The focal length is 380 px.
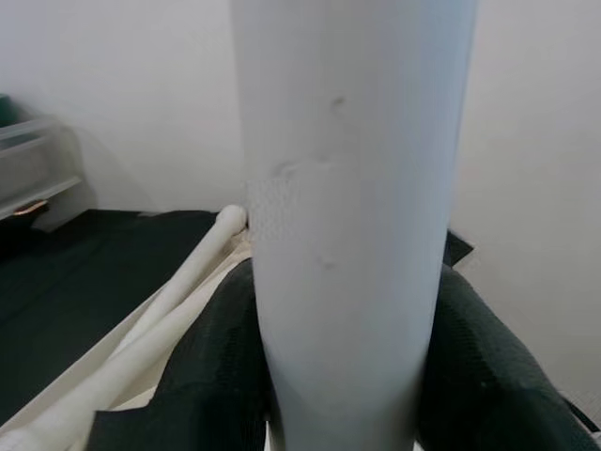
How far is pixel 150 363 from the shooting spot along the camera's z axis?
40.1 cm

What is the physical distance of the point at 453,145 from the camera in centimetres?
6.2

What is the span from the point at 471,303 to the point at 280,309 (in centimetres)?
3.5

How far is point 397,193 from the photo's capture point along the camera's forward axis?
57 mm

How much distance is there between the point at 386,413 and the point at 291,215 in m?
0.038

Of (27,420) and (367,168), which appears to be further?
(27,420)

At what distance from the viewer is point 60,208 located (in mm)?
790

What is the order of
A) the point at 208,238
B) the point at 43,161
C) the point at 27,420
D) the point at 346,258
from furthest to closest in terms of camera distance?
the point at 43,161 → the point at 208,238 → the point at 27,420 → the point at 346,258

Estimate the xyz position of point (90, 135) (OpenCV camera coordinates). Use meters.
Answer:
(-0.442, -0.204, 0.769)

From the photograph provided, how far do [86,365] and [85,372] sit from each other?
0.011 m

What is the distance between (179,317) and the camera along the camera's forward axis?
1.485 ft

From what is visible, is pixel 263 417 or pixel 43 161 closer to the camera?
pixel 263 417

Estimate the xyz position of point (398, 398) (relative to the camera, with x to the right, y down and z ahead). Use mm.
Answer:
(16, 28, 64)

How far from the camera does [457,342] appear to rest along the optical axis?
6.1 centimetres

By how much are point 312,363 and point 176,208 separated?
82.0 cm

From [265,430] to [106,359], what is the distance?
1.334ft

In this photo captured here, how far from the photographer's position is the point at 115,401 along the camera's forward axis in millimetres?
354

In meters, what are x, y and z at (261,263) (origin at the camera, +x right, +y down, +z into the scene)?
(-0.007, 0.005, 0.061)

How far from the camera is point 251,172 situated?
0.060m

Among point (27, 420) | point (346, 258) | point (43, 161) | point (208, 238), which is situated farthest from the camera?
point (43, 161)

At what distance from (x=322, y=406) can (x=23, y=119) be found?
0.942 metres

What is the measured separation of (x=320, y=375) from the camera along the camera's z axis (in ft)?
0.199

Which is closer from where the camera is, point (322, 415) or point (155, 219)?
point (322, 415)
